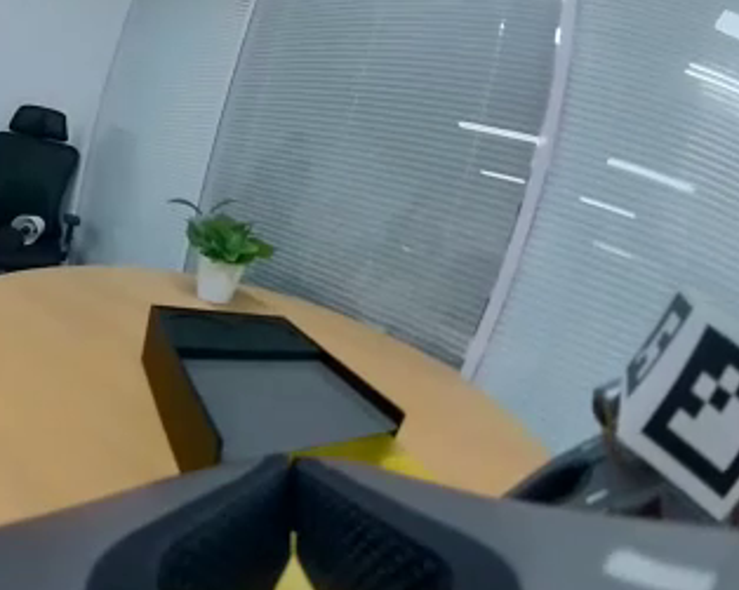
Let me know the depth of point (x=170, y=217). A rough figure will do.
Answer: Its depth is about 1289 millimeters.
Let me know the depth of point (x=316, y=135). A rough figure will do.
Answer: Its depth is about 1039 millimeters.
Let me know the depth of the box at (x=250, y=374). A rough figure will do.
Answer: Its depth is about 347 millimeters.
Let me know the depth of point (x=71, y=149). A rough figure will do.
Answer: Its depth is about 1484 millimeters.
